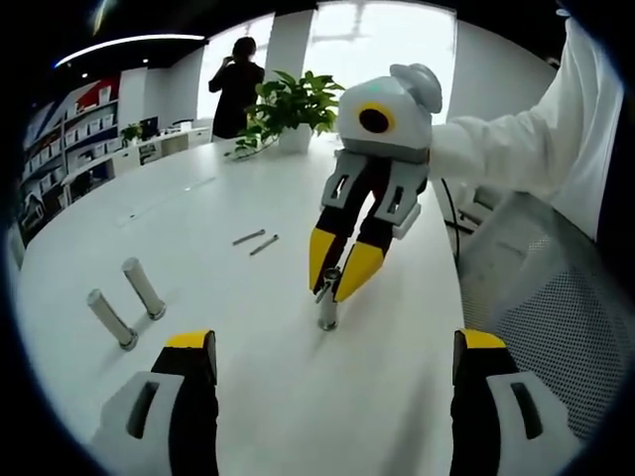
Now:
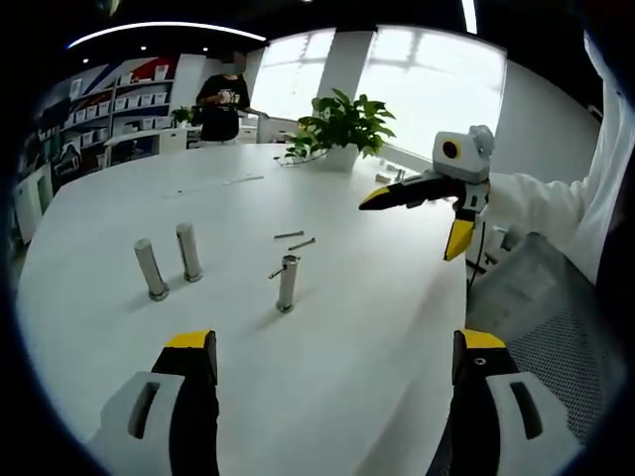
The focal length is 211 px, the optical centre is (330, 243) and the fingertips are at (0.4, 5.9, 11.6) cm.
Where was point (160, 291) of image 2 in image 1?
[128, 339]
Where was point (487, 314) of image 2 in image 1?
[481, 282]
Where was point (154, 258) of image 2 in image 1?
[110, 308]
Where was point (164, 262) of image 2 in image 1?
[123, 308]
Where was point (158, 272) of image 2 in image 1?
[120, 320]
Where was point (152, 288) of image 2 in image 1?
[120, 338]
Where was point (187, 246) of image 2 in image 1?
[138, 283]
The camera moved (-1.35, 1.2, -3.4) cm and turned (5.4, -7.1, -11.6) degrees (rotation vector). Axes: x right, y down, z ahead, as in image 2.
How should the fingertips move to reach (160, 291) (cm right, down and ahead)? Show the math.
In image 1: (128, 339)
Lens distortion: too large to triangulate
Estimated depth ≈ 16.3 cm
Right of the camera ≈ -17.9 cm
Down from the camera ≈ 5.0 cm
From the fingertips = (right, down, depth) - fingertips = (-17.9, 5.0, 16.3) - (0.4, 5.9, 11.6) = (-18.3, -0.9, 4.7) cm
Would closing now pinch that exact spot? no
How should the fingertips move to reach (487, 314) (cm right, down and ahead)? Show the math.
In image 1: (481, 282)
Lens distortion: too large to triangulate
Estimated depth ≈ 23.5 cm
Right of the camera ≈ 23.3 cm
Down from the camera ≈ 10.7 cm
From the fingertips = (right, down, depth) - fingertips = (23.3, 10.7, 23.5) - (0.4, 5.9, 11.6) = (22.9, 4.8, 11.9) cm
Would closing now pinch that exact spot? no
